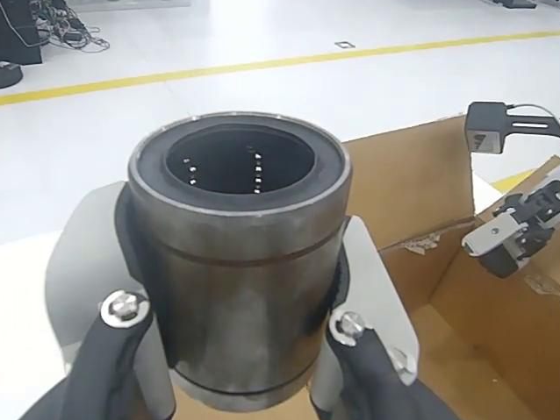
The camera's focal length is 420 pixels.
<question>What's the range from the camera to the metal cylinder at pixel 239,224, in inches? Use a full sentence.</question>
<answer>The distance between the lens and the metal cylinder at pixel 239,224 is 3.2 in.</answer>
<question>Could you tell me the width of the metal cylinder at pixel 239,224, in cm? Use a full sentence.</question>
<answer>The estimated width of the metal cylinder at pixel 239,224 is 5.1 cm.</answer>
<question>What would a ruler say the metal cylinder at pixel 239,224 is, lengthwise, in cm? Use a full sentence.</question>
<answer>Lengthwise, the metal cylinder at pixel 239,224 comes in at around 8.1 cm.</answer>
